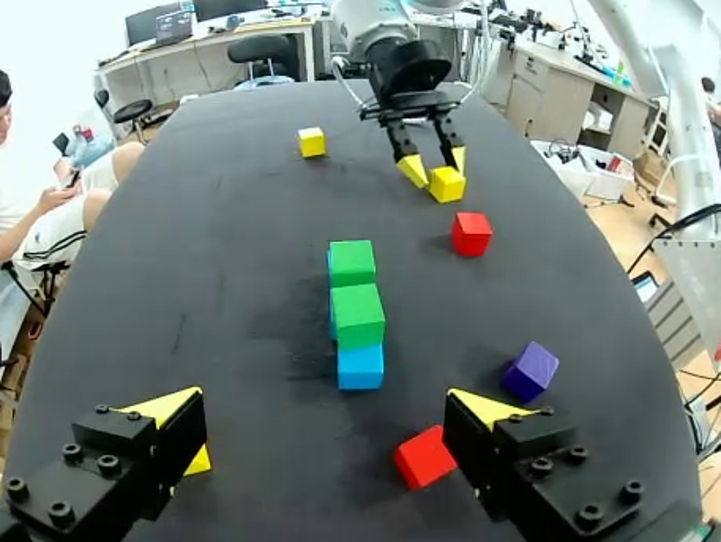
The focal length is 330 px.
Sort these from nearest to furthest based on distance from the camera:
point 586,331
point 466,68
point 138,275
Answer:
point 586,331 < point 138,275 < point 466,68

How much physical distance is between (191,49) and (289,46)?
1595mm

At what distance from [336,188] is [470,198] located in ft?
0.540

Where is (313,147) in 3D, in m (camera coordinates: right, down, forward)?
(-0.062, -0.168, 0.427)

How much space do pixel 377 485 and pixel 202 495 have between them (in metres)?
0.119

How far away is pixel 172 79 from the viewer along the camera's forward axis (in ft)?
7.748

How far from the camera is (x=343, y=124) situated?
0.510 m

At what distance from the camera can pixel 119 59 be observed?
5.611 ft

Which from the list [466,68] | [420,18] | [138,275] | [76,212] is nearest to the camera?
[138,275]

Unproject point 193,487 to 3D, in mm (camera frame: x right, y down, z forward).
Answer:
(-110, 150, 171)

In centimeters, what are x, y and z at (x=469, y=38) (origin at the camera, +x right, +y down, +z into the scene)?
(90.4, -178.9, 203.2)

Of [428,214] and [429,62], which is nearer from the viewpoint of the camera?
[429,62]

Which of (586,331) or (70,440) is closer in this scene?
(70,440)

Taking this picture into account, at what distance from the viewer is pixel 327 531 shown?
0.163 meters

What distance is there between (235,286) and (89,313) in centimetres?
16.7

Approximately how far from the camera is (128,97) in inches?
86.90

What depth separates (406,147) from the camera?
1.171ft

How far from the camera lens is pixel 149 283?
284mm

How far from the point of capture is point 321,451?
200 millimetres

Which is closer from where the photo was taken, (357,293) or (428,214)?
(357,293)

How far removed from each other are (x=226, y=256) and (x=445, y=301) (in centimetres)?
21.4

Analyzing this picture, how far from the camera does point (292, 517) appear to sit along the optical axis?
0.167 meters

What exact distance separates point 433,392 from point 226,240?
9.77 inches
